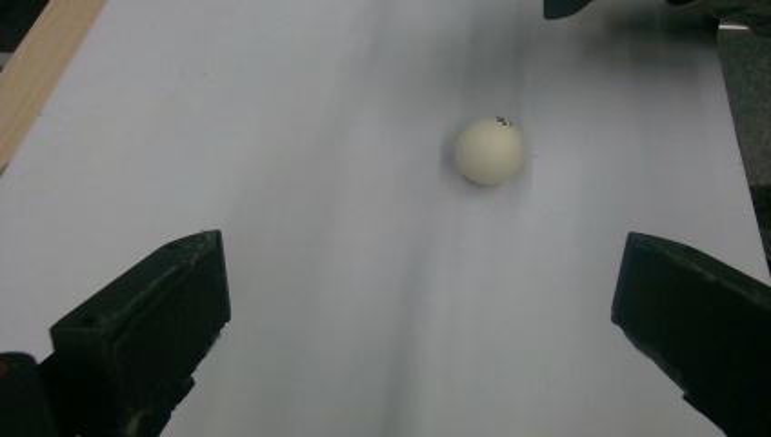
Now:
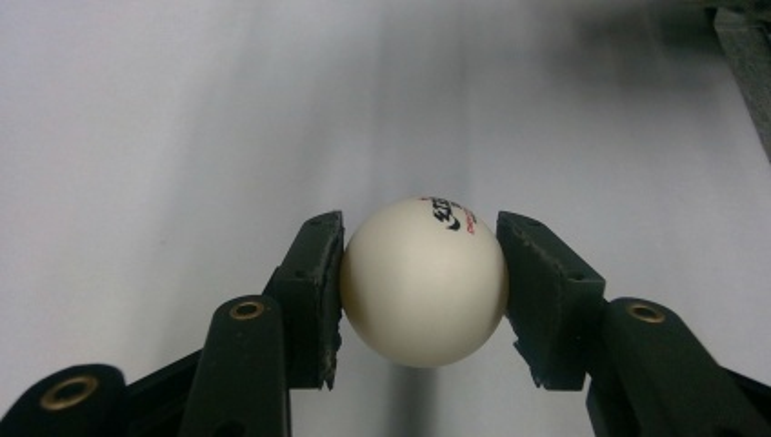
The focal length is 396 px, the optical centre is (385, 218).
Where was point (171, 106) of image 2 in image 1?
[332, 61]
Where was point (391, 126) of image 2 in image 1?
[473, 80]
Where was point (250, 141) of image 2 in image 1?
[382, 84]
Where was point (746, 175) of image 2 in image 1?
[707, 121]
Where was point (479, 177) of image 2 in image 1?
[527, 113]
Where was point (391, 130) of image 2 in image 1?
[472, 82]
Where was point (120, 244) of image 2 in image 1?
[306, 139]
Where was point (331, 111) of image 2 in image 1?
[434, 69]
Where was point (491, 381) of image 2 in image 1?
[524, 223]
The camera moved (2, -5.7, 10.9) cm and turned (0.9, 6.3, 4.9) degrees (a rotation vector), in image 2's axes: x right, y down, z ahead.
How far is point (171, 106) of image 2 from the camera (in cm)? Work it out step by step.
Match in image 1: (332, 61)
Lens distortion: small
Corrected for the turn = (332, 61) rotated by (-0.9, -6.3, -4.9) degrees = (274, 72)
Disparity in x = 274 - 171 = 103 px
Pixels from centre = 274 - 385 = -111 px
Depth = (focal length * move right - pixels from centre * move ahead) / disparity = (396 * 2 - (-111) * 10.9) / 103 = (792 - (-1209.9)) / 103 = 2001.9 / 103 = 19.4 cm
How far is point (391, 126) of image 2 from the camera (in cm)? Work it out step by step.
Match in image 1: (473, 80)
Lens distortion: small
Corrected for the turn = (473, 80) rotated by (-0.9, -6.3, -4.9) degrees = (416, 84)
Disparity in y = 84 - 126 = -42 px
Pixels from centre = 84 - 218 = -134 px
Depth = (focal length * move down - pixels from centre * move ahead) / disparity = (396 * (-5.7) - (-134) * 10.9) / (-42) = (-2257.2 - (-1460.6)) / (-42) = -796.6 / (-42) = 19.0 cm
